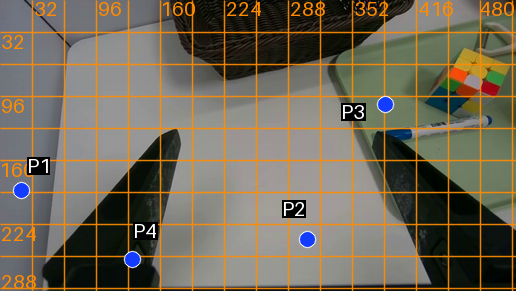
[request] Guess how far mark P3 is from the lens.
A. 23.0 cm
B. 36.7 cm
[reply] B
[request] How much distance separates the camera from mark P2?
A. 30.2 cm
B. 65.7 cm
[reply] A
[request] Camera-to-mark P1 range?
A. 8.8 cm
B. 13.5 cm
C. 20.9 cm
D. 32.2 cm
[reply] D
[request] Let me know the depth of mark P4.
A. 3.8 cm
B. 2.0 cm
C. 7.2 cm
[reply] C
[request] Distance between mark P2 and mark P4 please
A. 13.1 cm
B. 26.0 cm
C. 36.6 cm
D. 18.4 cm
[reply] B
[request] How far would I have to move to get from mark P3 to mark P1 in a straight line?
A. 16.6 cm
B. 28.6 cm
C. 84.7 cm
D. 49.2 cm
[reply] D
